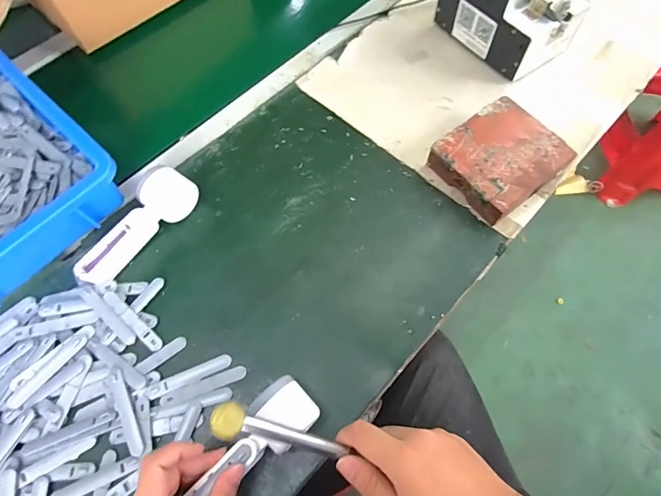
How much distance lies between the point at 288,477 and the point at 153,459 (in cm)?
14.0

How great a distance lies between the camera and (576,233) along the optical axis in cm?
127.6

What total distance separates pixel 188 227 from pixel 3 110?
319mm

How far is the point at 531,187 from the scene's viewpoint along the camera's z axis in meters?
0.501

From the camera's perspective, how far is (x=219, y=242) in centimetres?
53.4

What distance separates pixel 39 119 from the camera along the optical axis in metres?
0.555

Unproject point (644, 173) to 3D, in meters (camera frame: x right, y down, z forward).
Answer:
(0.976, -0.232, 1.236)

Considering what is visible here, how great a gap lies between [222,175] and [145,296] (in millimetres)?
195

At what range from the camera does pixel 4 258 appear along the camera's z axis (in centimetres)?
43.5

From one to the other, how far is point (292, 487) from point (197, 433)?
118 millimetres

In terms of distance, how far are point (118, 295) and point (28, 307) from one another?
0.364 feet

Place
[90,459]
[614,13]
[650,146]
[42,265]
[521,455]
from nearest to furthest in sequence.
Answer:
[90,459], [42,265], [614,13], [521,455], [650,146]

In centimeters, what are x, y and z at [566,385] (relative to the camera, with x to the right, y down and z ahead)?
(67.1, 39.0, 112.9)

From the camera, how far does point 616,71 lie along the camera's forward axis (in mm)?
623

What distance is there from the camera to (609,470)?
1.071 meters

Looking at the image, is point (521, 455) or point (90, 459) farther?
point (521, 455)

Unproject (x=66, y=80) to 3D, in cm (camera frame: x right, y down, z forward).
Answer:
(-46.2, -29.4, 69.8)

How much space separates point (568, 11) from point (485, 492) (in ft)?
2.048

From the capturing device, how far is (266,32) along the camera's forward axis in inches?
35.46

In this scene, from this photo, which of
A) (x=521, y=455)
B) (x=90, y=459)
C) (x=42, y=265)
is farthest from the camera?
(x=521, y=455)

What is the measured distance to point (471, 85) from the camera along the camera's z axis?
623 mm

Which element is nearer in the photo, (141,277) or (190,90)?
(141,277)

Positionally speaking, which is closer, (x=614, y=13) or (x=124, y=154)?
(x=614, y=13)
